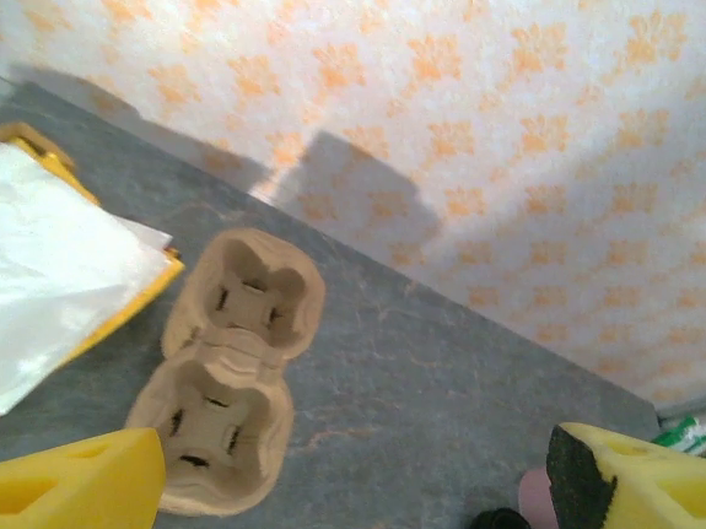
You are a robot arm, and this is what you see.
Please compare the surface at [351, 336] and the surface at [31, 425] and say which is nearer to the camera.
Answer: surface at [31, 425]
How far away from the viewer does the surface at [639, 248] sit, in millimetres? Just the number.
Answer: 612
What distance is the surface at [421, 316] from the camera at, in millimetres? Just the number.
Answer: 692
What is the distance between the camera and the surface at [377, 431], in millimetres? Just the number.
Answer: 563
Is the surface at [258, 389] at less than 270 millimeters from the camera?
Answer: no
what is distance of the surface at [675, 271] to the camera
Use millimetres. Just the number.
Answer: 632
